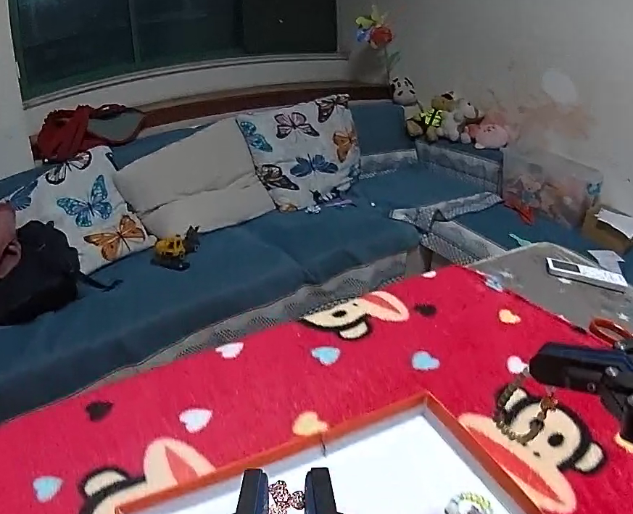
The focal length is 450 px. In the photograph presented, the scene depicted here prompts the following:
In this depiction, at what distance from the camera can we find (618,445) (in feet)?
1.182

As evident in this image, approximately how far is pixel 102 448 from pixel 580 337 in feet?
1.955

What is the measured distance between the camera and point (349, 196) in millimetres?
2043

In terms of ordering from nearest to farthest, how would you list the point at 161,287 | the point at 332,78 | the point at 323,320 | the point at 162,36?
1. the point at 323,320
2. the point at 161,287
3. the point at 162,36
4. the point at 332,78

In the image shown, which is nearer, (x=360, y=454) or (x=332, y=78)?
(x=360, y=454)

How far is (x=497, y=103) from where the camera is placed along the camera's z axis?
2.162m

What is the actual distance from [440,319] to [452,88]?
2.175 m

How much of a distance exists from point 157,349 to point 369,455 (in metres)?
0.973

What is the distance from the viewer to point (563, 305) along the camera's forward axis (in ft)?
2.016

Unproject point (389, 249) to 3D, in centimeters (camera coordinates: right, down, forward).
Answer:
(26.8, -3.2, 164.9)

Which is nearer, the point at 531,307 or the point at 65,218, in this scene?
the point at 531,307

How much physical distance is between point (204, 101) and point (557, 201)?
5.520ft

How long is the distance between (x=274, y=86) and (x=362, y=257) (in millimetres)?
1565

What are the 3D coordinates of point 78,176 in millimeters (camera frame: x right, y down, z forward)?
(-882, -351, 1514)

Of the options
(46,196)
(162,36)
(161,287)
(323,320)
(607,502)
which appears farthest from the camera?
(162,36)

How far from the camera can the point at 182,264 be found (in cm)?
144.2

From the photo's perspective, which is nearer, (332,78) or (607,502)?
(607,502)

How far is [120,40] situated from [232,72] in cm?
70.5

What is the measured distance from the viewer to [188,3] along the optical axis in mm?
2381

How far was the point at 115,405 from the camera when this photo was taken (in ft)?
1.381

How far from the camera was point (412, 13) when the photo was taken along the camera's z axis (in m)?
2.420

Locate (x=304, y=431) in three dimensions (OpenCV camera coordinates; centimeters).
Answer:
(-1.1, 16.2, 39.4)

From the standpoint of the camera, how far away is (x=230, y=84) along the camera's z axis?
2539mm
